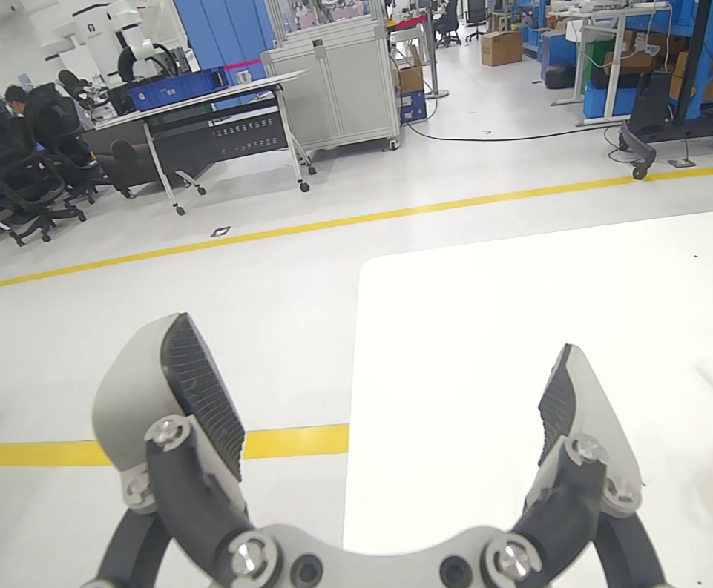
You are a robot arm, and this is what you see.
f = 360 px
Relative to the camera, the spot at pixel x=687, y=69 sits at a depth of 1.90 m.
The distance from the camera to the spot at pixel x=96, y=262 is 2.50 m.
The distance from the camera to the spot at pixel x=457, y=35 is 6.33 m.
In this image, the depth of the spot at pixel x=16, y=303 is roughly 2.31 m.
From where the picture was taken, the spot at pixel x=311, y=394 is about 1.24 m away.
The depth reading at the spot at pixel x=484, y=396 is 0.31 m.
